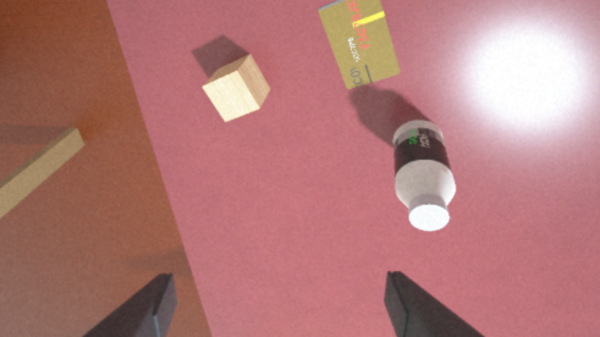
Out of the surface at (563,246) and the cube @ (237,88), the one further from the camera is the surface at (563,246).
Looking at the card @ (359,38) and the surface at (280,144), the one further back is the surface at (280,144).
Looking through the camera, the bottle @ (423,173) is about 30.9 cm away.
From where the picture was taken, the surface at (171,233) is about 203.4 cm away.
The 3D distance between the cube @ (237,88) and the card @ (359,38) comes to 12.5 cm.
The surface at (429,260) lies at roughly 50.4 cm from the camera.
